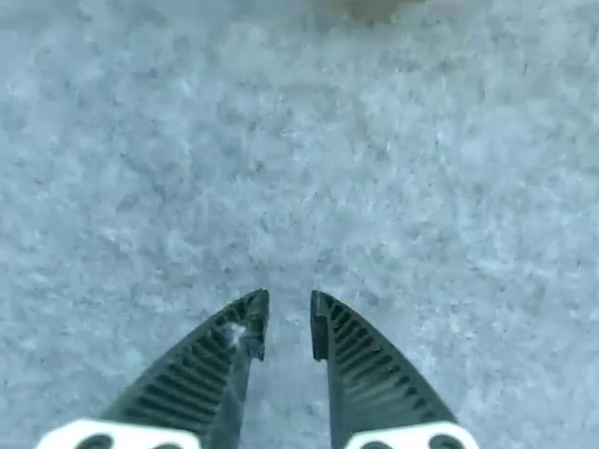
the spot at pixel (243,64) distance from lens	16 cm
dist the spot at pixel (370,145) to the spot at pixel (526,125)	5 cm
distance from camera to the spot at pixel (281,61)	16 cm
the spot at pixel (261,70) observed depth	16 cm
